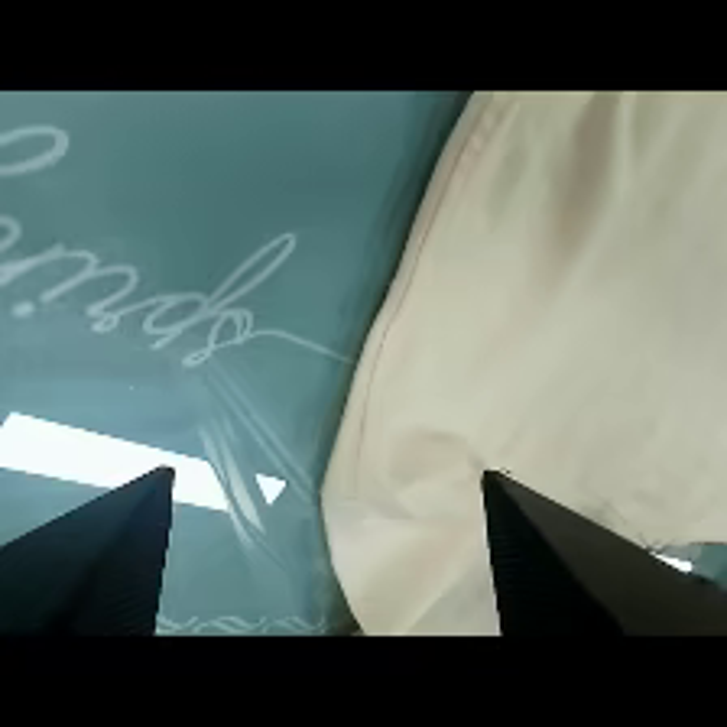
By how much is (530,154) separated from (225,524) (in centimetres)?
15.6

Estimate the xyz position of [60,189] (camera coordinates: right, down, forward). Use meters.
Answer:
(-0.061, -0.041, 0.170)

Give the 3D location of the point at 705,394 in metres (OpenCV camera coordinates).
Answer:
(0.198, 0.010, 0.420)

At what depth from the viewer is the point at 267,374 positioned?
234 millimetres

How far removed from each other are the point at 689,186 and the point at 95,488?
25.0 centimetres

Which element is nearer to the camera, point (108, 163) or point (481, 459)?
point (108, 163)

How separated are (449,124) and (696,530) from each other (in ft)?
1.369

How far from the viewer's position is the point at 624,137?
0.893 ft

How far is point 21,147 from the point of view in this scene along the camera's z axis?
6.35 inches

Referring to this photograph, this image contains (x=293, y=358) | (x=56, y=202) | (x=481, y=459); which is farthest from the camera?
(x=481, y=459)

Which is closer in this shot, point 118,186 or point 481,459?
point 118,186

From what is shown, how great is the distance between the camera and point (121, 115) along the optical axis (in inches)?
6.64

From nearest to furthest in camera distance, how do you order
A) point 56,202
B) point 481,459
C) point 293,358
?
1. point 56,202
2. point 293,358
3. point 481,459

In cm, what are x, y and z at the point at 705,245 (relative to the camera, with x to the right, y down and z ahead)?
(16.0, -5.7, 33.9)

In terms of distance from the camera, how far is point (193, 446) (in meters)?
0.233

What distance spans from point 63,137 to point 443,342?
0.152 m

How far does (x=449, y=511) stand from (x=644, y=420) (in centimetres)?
12.5

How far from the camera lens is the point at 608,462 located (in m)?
0.398

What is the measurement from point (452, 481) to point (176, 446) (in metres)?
0.142

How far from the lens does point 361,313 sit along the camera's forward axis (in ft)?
0.791

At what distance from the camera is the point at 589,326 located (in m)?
0.323

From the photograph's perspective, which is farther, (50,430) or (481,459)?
(481,459)

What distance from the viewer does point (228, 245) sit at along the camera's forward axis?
201 millimetres
